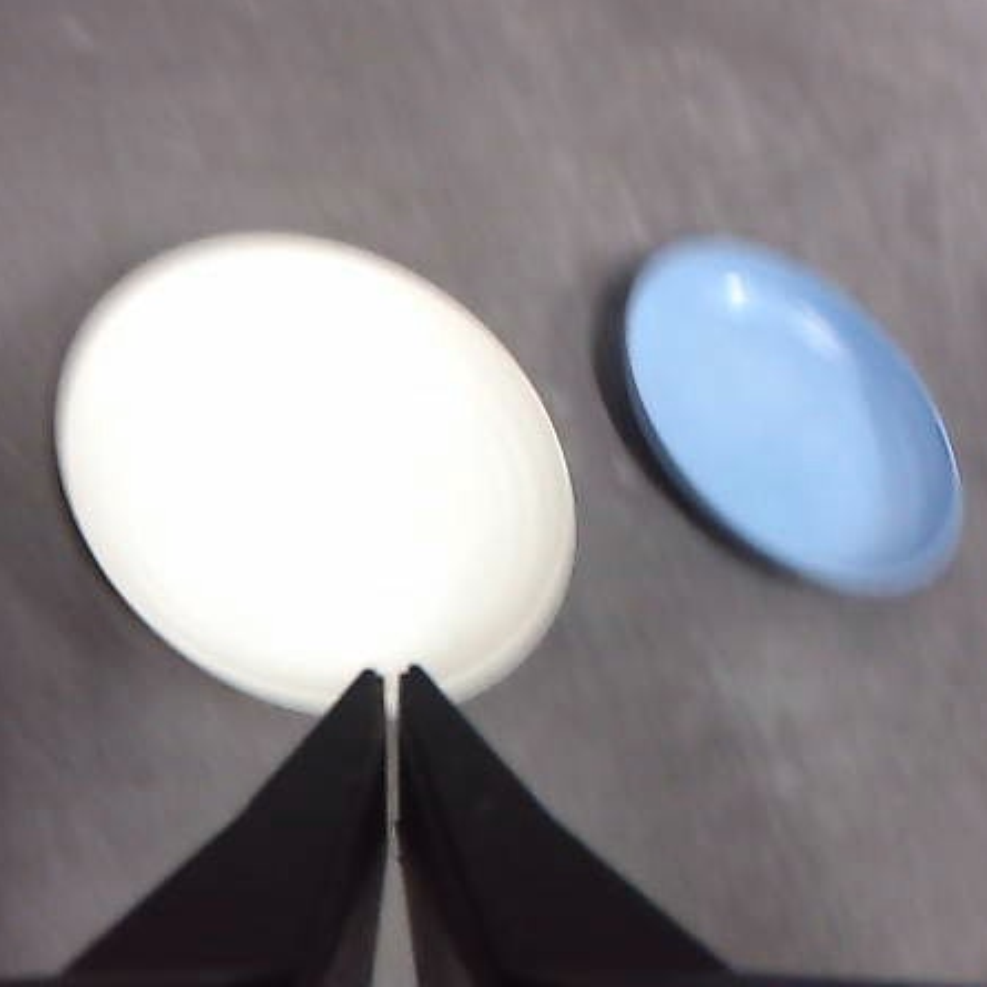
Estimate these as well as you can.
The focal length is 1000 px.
[request] Along the approach direction, how far is the white plate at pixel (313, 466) past the fingertips? Report lengths in cm. Answer in JSON.
[reply] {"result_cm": 26.8}
[request] Would the tool's pointing direction hit within 5 cm of the white plate? Answer in JSON.
[reply] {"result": false}
